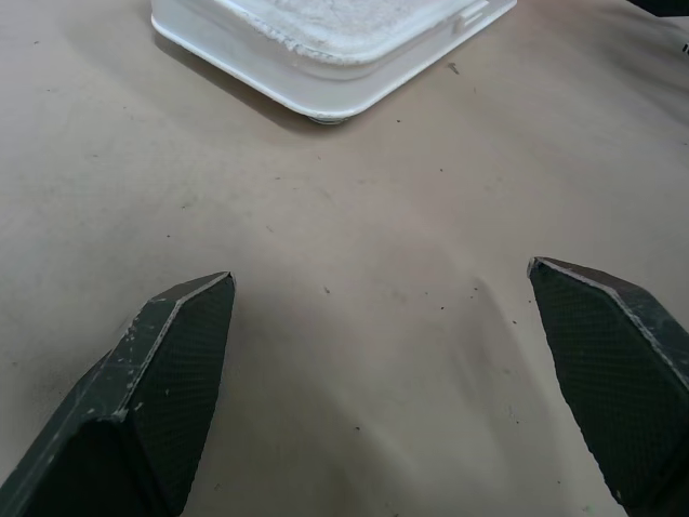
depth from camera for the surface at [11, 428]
The camera is 8.1 centimetres from the surface at [11, 428].
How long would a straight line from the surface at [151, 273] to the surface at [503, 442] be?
About 9.4 centimetres apart.
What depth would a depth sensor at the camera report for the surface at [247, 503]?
8.2 centimetres or so.
